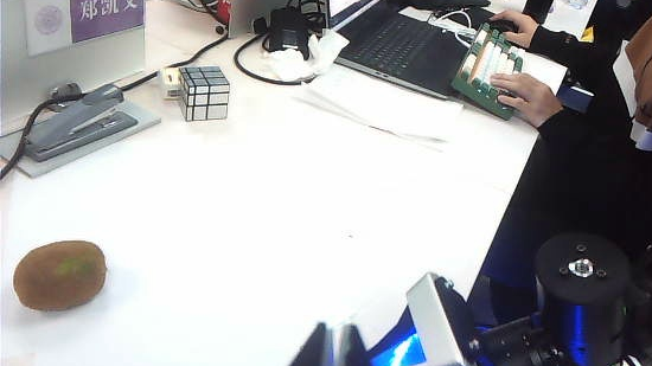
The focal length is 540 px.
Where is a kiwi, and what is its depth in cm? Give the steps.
Position in the image: (62, 275)
Edge pixels: (59, 242), (59, 309)
Apparent size = 309 - 242 = 67 px
Actual size: about 5.7 cm
Distance from the camera = focal length * actual size / apparent size = 540 * 5.7 / 67 = 45.9 cm
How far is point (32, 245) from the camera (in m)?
0.530
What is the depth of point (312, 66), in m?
0.974
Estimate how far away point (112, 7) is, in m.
0.745
